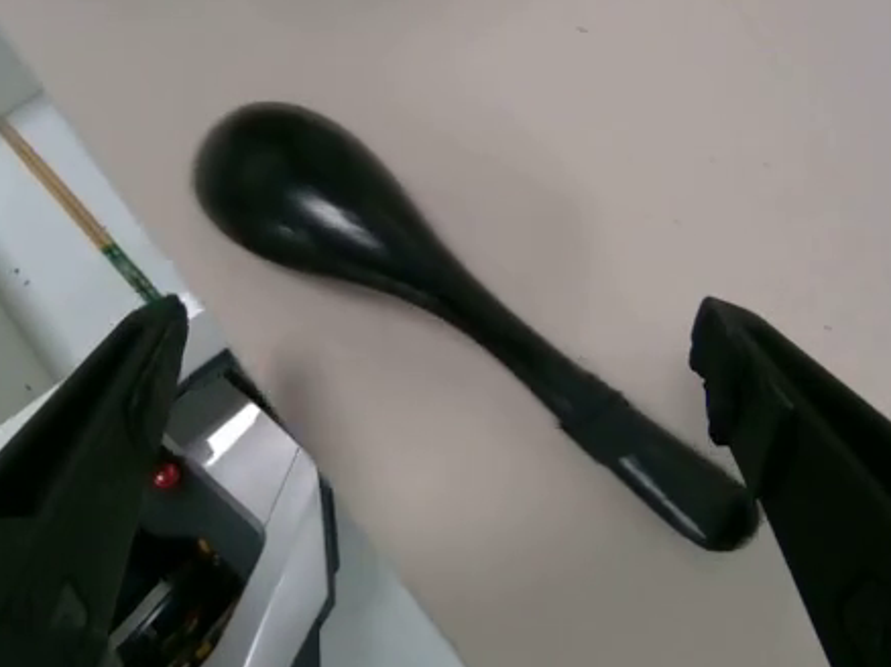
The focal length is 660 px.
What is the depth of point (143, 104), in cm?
18.4
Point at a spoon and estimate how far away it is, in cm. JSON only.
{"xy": [462, 316], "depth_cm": 15.6}
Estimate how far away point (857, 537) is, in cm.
7.8
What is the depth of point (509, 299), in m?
0.179
